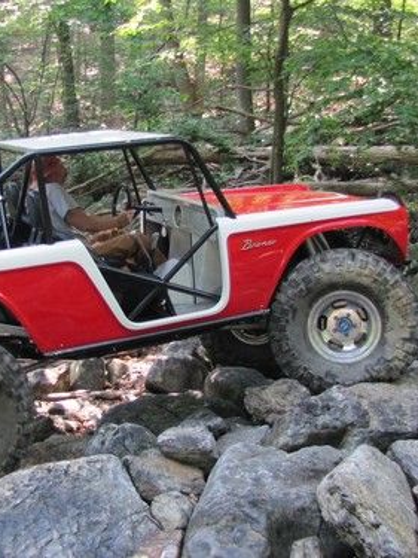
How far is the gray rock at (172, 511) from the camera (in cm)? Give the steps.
Edge pixels: (150, 509), (193, 509)
Real size ≈ 19.3 cm
Size in pixels = 193 - 150 = 43 px
Focal length ≈ 800 px
Distance from the camera = focal length · real size / size in pixels = 800 · 19.3 / 43 = 359.1 cm
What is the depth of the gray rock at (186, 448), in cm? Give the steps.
Edge pixels: (156, 445), (217, 445)
Real size ≈ 30.8 cm
Size in pixels = 217 - 156 = 61 px
Distance from the camera = focal length · real size / size in pixels = 800 · 30.8 / 61 = 403.9 cm
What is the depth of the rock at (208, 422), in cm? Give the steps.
Edge pixels: (186, 417), (228, 430)
Real size ≈ 25.9 cm
Size in pixels = √((228 - 186)² + (430 - 417)²) = 44 px
Distance from the camera = focal length · real size / size in pixels = 800 · 25.9 / 44 = 470.9 cm
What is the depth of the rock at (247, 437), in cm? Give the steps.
Edge pixels: (217, 443), (269, 430)
Real size ≈ 30.4 cm
Size in pixels = √((269 - 217)² + (443 - 430)²) = 54 px
Distance from the camera = focal length · real size / size in pixels = 800 · 30.4 / 54 = 450.4 cm
